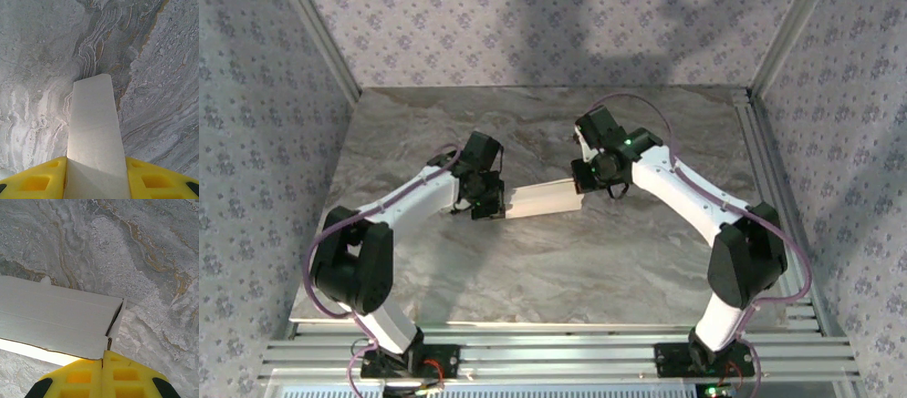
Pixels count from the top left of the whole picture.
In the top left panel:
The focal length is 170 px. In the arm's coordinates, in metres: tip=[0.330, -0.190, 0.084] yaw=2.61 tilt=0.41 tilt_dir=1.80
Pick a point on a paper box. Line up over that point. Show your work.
Paper box: at (94, 123)
Where the gripper would land: (70, 90)
Gap right in the image: about 0.004 m
Gap up in the image: about 0.016 m (measured in the arm's xy plane; from this camera angle, the point appears below the landing spot)
Image right, in the arm's axes = (cos(yaw), sin(yaw)) = (cos(2.61), sin(2.61)) = (-0.862, 0.507)
Image up, in the arm's axes = (-sin(yaw), cos(yaw)) = (-0.507, -0.862)
Move = gap right * image right + gap up * image up = 0.004 * (-0.862, 0.507) + 0.016 * (-0.507, -0.862) = (-0.012, -0.012) m
New position = tip + move = (0.330, -0.190) + (-0.012, -0.012) = (0.318, -0.202) m
Distance to move = sqrt((-0.012)^2 + (-0.012)^2) = 0.017 m
Already lined up (within 0.02 m)? 0.017 < 0.02, so yes
